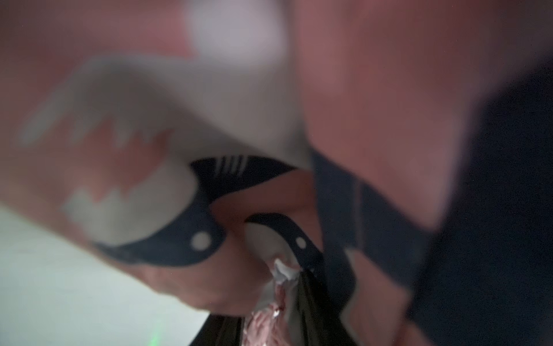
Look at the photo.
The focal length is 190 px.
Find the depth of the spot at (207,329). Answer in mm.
61 mm.

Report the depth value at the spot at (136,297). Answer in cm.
10.4 cm.

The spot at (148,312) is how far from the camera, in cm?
11.4 cm.

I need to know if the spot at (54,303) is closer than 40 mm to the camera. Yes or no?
No.

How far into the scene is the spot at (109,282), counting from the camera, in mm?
95 mm.

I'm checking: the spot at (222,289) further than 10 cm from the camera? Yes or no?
No.

